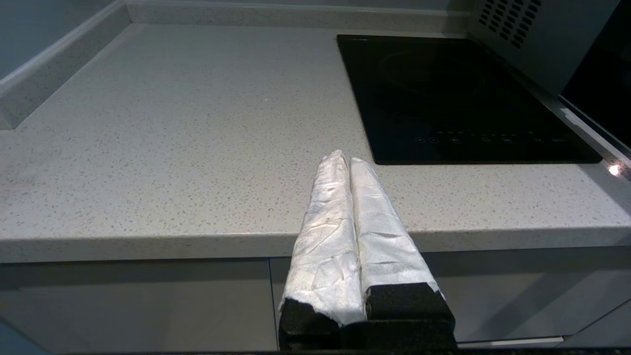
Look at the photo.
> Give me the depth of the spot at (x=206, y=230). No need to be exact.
It's 28 cm away.
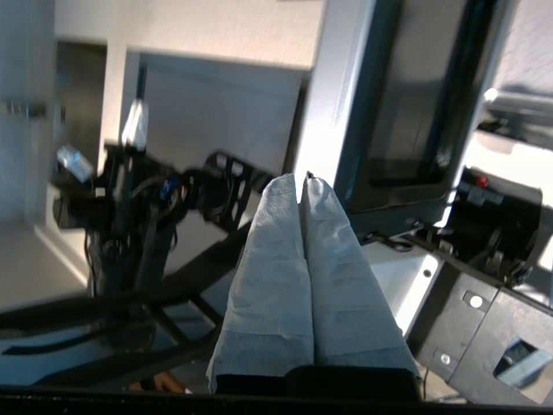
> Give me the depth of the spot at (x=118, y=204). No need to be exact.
It's 55 cm away.
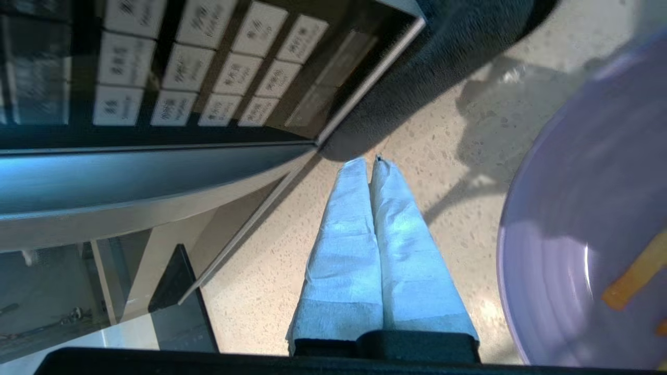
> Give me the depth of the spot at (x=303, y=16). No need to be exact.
It's 13 cm away.
